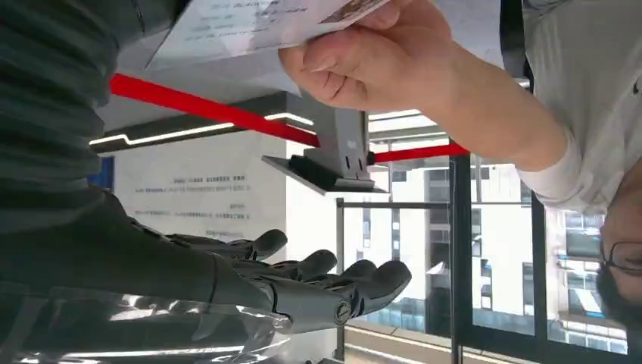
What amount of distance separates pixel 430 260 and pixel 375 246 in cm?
60.3

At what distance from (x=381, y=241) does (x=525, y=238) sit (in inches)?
54.43

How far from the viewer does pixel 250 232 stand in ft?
10.808

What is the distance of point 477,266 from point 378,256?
102.0 centimetres

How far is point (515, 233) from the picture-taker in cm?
301.0

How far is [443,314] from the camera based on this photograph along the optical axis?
3347 millimetres

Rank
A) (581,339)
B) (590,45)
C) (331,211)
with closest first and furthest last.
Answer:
(590,45), (581,339), (331,211)

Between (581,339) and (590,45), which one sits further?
(581,339)

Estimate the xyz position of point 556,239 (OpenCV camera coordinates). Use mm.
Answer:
(2050, 479, 2836)

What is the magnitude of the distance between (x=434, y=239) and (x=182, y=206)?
2850 millimetres

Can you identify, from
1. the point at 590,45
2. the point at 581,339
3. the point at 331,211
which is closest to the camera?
the point at 590,45

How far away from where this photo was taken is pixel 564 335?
2769mm

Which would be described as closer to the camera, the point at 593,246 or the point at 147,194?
the point at 593,246

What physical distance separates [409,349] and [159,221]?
3.259 m

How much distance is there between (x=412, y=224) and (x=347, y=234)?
774mm

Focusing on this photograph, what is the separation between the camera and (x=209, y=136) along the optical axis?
3.642m

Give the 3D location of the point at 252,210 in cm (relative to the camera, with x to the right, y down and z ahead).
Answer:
(-69.5, 26.0, 329.4)

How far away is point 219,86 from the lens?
305.5 centimetres

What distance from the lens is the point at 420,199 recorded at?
137.42 inches

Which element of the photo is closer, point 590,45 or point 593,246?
point 590,45

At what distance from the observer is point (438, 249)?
11.106 feet

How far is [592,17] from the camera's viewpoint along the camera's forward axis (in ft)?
2.150

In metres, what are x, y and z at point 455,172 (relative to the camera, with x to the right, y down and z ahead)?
(1.291, -0.115, 3.155)
